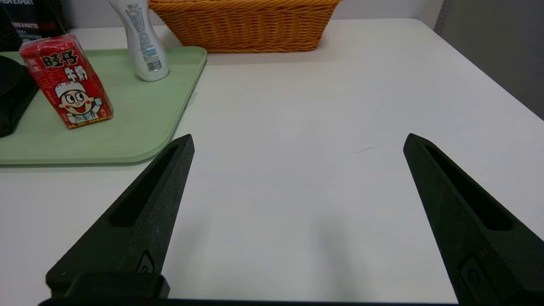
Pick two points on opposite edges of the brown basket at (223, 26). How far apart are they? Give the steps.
Real span ≈ 24.3 cm
Edge pixels: (168, 26), (325, 26)
Span in the image = 325 - 168 = 157 px
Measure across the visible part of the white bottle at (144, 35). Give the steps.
Real span ≈ 3.7 cm
Edge pixels: (127, 42), (154, 32)
Span in the image = √((154 - 127)² + (42 - 32)²) = 29 px
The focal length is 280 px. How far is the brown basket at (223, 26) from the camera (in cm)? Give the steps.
Depth = focal length × real span / span in the image = 280 × 24.3 / 157 = 43.3 cm
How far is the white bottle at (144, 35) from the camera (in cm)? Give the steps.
Depth = focal length × real span / span in the image = 280 × 3.7 / 29 = 35.7 cm
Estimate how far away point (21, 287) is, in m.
0.185
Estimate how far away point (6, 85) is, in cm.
33.3
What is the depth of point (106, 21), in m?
0.582
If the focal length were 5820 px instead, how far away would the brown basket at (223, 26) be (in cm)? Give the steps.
Depth = focal length × real span / span in the image = 5820 × 24.3 / 157 = 900.8 cm
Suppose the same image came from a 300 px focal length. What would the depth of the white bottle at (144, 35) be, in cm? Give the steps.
Depth = focal length × real span / span in the image = 300 × 3.7 / 29 = 38.3 cm
